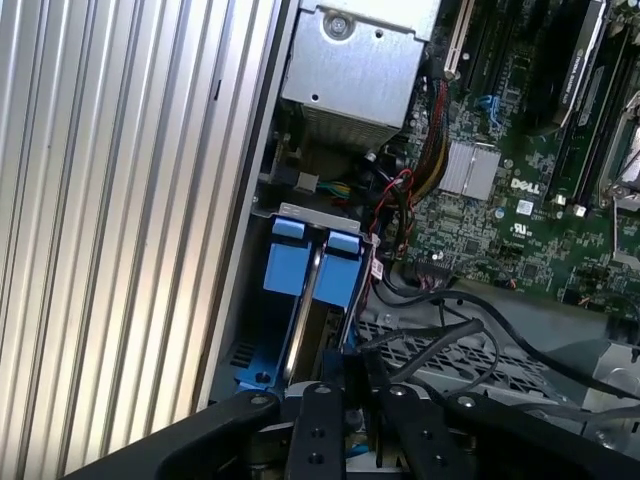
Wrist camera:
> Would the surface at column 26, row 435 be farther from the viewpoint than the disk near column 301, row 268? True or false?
true
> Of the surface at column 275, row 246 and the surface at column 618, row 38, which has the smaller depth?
the surface at column 275, row 246
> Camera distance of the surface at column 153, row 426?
389 mm
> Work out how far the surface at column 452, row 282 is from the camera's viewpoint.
367 mm
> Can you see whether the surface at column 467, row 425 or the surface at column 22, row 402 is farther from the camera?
the surface at column 22, row 402
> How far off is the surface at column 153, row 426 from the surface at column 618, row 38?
542 mm
